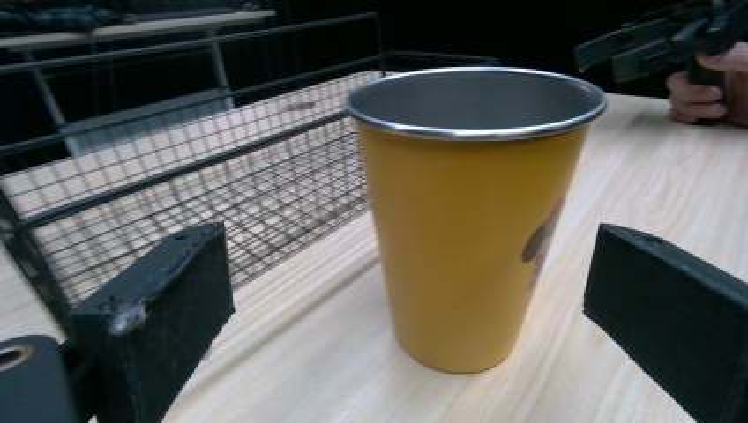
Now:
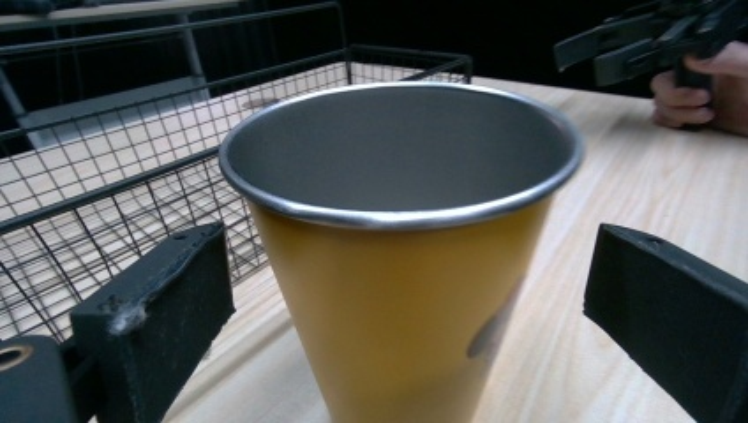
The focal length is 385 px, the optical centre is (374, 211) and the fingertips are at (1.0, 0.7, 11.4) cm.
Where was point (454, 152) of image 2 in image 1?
[494, 121]
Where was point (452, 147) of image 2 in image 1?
[492, 117]
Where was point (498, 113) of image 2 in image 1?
[531, 87]
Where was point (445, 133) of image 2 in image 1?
[486, 106]
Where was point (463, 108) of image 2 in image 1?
[500, 85]
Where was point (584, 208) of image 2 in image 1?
[606, 189]
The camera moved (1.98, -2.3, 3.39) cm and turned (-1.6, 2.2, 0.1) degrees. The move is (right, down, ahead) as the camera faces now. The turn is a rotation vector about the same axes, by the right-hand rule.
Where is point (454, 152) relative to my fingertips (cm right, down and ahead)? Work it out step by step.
Same point in image 1: (494, 121)
Lens distortion: small
Corrected for the turn = (494, 121) rotated by (1.6, -2.2, -0.1) degrees = (479, 110)
Shift in y = 110 - 152 = -42 px
Pixels from centre = 110 - 211 = -101 px
Depth = (focal length · move down - pixels from centre · move ahead) / shift = (385 · (-2.3) - (-101) · 3.39) / (-42) = (-885.5 - (-342.39)) / (-42) = -543.11 / (-42) = 12.9 cm
Right of the camera = (x - centre x) · depth / focal length = (454 - 374) · 12.9 / 385 = 2.7 cm
Down from the camera = (y - centre y) · depth / focal length = (152 - 211) · 12.9 / 385 = -2.0 cm
Offset = (right, down, depth) - fingertips = (2.7, -2.0, 12.9) - (1.0, 0.7, 11.4) = (1.7, -2.7, 1.5) cm
Between the fingers? no
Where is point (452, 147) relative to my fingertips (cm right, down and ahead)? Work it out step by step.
Same point in image 1: (492, 117)
Lens distortion: small
Corrected for the turn = (492, 117) rotated by (1.6, -2.2, -0.1) degrees = (477, 106)
Shift in y = 106 - 147 = -41 px
Pixels from centre = 106 - 211 = -105 px
Depth = (focal length · move down - pixels from centre · move ahead) / shift = (385 · (-2.3) - (-105) · 3.39) / (-41) = (-885.5 - (-355.95)) / (-41) = -529.55 / (-41) = 12.9 cm
Right of the camera = (x - centre x) · depth / focal length = (452 - 374) · 12.9 / 385 = 2.6 cm
Down from the camera = (y - centre y) · depth / focal length = (147 - 211) · 12.9 / 385 = -2.1 cm
Offset = (right, down, depth) - fingertips = (2.6, -2.1, 12.9) - (1.0, 0.7, 11.4) = (1.6, -2.8, 1.5) cm
Between the fingers? no
